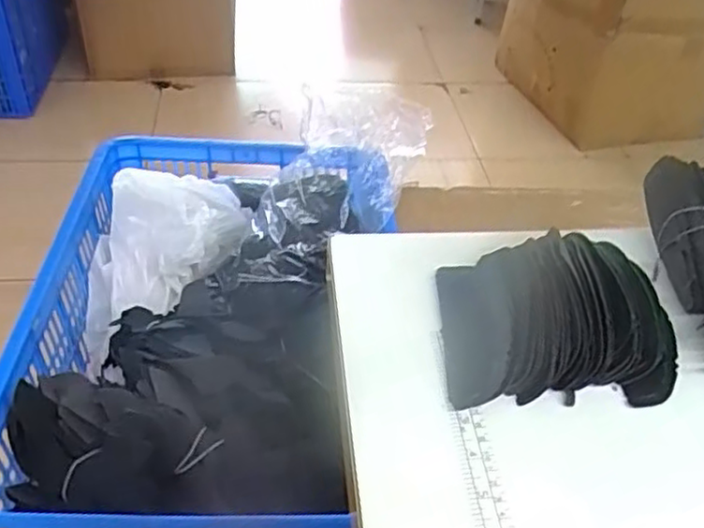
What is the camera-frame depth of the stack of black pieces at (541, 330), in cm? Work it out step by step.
Edge pixels: (440, 333), (675, 333)
Real size across the line of sight ≈ 16.3 cm
Size in the image = 675 - 440 = 235 px
Focal length ≈ 680 px
Distance = focal length * real size / size in the image = 680 * 16.3 / 235 = 47.2 cm
